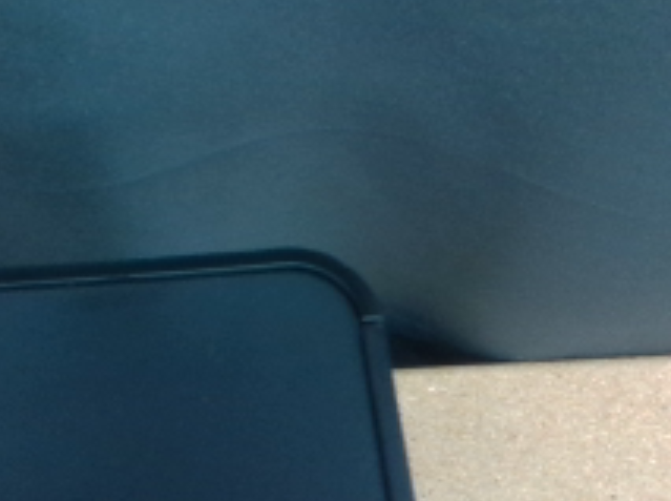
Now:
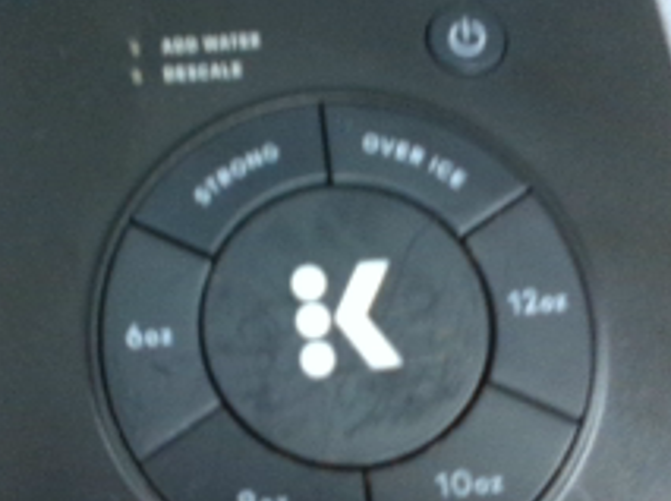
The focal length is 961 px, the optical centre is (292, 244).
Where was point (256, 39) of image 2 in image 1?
out of view
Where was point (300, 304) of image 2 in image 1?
out of view
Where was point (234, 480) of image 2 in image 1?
out of view
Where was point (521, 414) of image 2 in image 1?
out of view
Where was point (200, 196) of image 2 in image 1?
out of view
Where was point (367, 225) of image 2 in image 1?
out of view
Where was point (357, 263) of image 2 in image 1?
out of view
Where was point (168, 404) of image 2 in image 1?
out of view
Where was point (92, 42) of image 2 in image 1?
out of view
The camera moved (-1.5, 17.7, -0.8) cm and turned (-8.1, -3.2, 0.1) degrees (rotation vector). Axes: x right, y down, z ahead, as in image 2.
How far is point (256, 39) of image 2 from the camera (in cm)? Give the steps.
Match in image 1: out of view, so can't triangulate
Depth ≈ 14.4 cm
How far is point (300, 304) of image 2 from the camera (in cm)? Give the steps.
Match in image 1: out of view, so can't triangulate
Depth ≈ 12.9 cm
